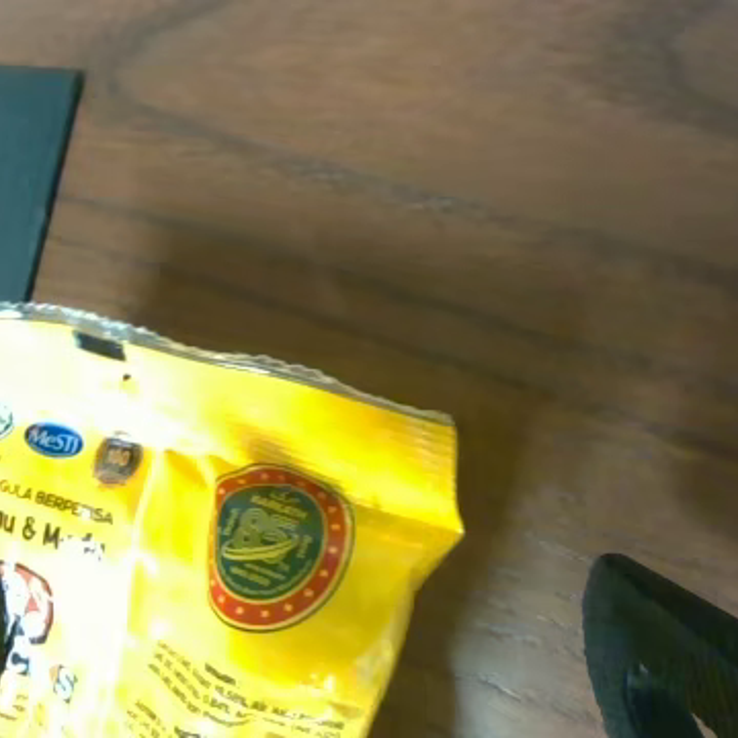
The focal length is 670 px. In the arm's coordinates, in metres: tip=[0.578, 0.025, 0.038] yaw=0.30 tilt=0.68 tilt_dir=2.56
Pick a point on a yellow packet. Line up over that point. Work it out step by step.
Yellow packet: at (206, 499)
Spot straight below the gripper: (317, 590)
Error right in the image ≈ -0.020 m
Error up in the image ≈ 0.013 m
Image right, in the arm's axes = (cos(yaw), sin(yaw)) = (cos(0.30), sin(0.30)) = (0.955, 0.296)
Image up, in the arm's axes = (-sin(yaw), cos(yaw)) = (-0.296, 0.955)
Move = error right · image right + error up · image up = -0.020 · (0.955, 0.296) + 0.013 · (-0.296, 0.955) = (-0.023, 0.006) m
Target = tip + move = (0.578, 0.025) + (-0.023, 0.006) = (0.555, 0.031) m
Distance to move = √((-0.023)² + 0.006²) = 0.024 m
Lined up to begin with (within 0.02 m)? 0.024 ≥ 0.02, so no
